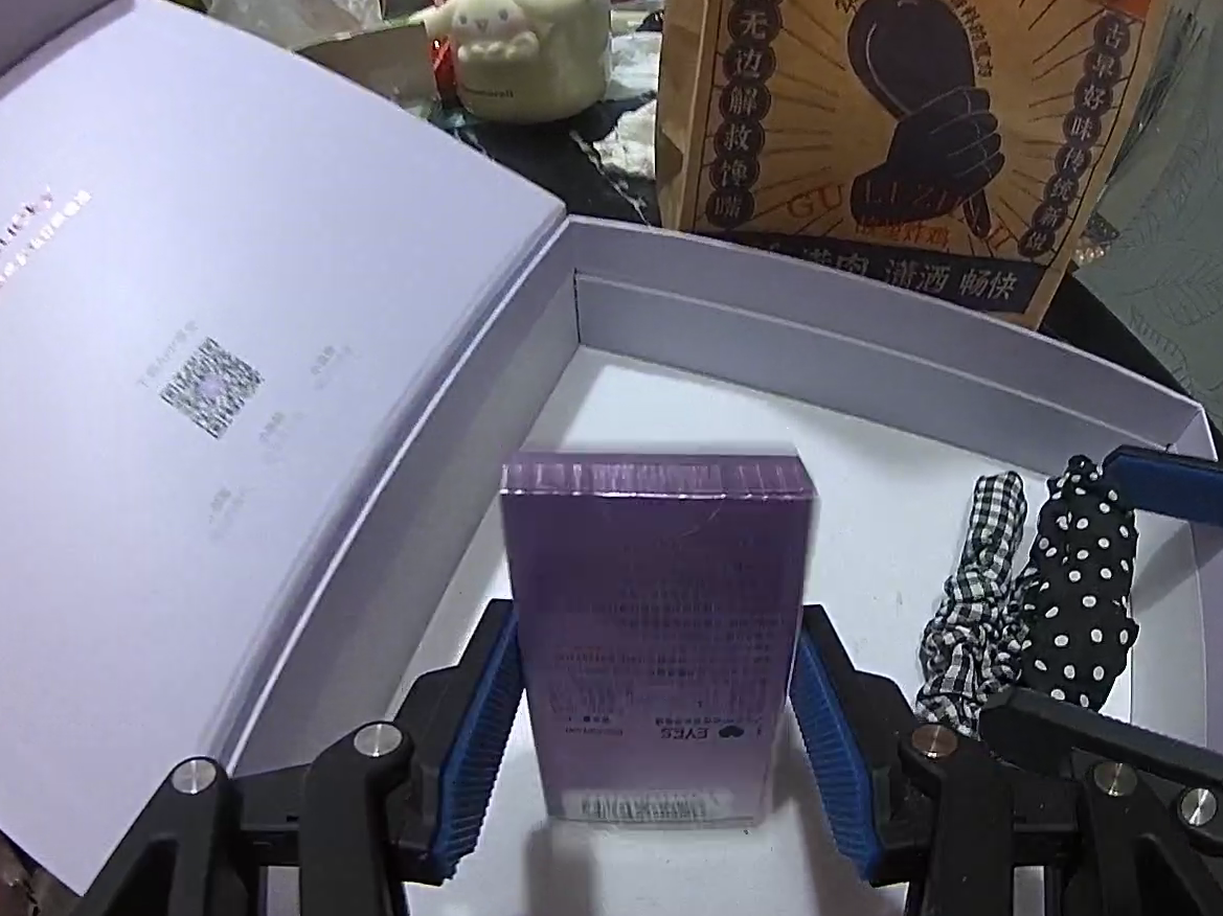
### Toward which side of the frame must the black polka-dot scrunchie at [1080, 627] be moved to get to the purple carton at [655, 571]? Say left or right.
left

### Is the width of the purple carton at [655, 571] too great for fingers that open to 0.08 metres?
No

